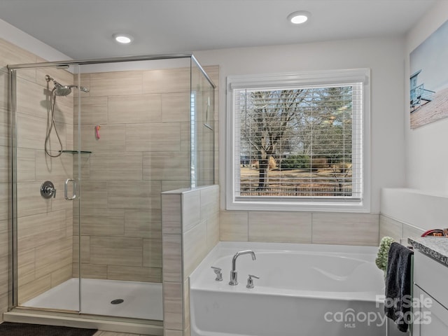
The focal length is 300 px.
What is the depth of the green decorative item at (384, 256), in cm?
186.3
